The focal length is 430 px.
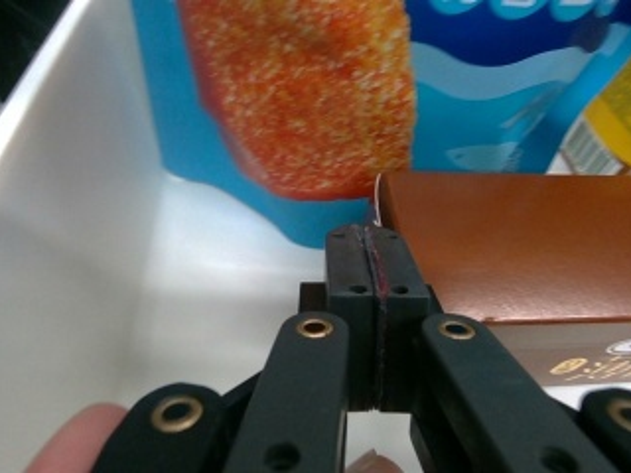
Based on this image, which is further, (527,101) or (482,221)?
(527,101)

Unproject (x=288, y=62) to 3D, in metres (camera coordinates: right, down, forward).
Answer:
(-0.007, -0.046, 0.112)

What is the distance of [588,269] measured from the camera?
0.302ft

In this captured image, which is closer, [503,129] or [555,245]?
[555,245]

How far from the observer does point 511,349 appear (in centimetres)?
9.2

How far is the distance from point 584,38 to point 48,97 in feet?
0.448

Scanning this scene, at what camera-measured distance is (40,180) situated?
95 mm

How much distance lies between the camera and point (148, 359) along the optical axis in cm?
13.5

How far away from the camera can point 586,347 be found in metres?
0.094

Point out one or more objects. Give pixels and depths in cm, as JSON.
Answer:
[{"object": "tray", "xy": [48, 245], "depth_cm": 9.7}, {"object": "brown biscuit box", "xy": [572, 245], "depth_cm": 9.6}]

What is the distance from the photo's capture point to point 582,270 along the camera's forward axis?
92mm

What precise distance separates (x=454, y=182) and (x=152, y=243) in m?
0.111

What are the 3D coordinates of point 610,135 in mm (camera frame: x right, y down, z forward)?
(132, -45, 188)

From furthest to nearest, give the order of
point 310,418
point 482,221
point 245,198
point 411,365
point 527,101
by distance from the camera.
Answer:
point 245,198
point 527,101
point 482,221
point 411,365
point 310,418

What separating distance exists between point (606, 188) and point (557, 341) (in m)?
0.051

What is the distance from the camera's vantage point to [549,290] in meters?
0.088

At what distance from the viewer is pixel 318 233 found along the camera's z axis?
16.1cm

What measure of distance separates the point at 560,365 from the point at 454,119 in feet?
0.230
